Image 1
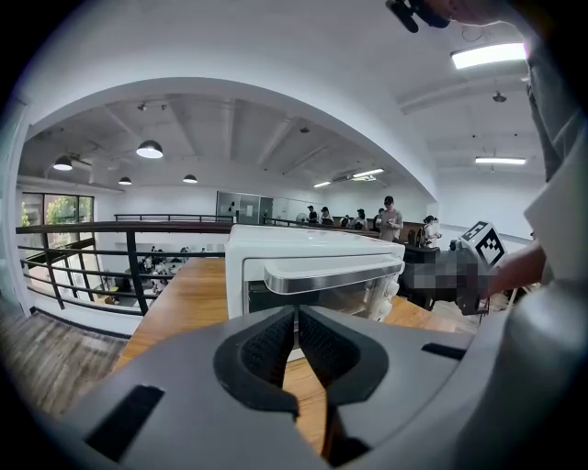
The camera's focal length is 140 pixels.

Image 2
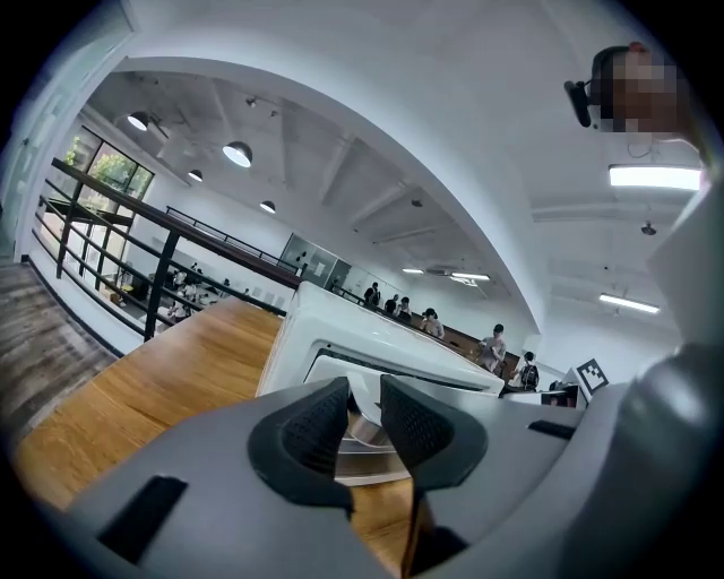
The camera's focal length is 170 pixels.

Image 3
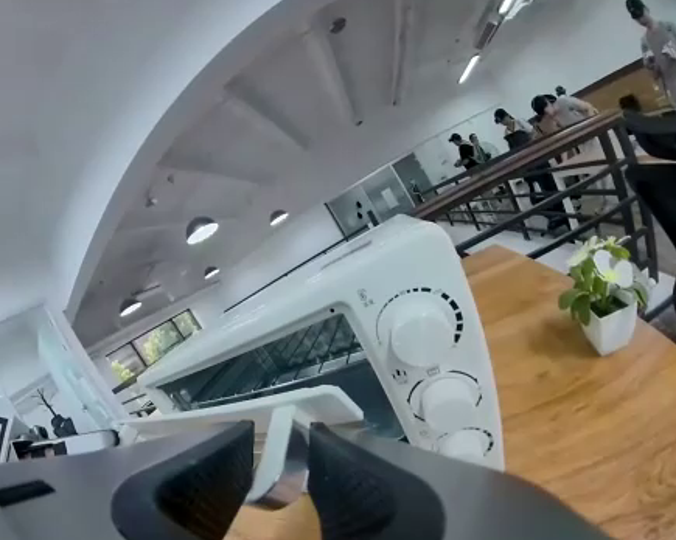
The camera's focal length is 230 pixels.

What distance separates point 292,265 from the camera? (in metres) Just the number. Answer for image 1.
0.19

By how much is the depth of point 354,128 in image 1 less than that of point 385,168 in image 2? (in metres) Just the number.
1.62

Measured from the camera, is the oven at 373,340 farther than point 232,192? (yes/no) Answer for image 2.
no

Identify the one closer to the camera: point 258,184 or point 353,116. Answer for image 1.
point 353,116

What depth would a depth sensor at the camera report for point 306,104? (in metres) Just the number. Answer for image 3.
3.94

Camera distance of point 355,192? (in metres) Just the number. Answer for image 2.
4.16

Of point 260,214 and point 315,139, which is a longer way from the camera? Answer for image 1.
point 260,214

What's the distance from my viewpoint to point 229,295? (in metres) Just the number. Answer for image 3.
5.27

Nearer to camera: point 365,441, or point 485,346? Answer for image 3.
point 365,441

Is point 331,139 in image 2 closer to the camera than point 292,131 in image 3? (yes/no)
yes

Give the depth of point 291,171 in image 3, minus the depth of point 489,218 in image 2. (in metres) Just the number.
4.07

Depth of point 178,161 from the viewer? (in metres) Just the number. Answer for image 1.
3.90

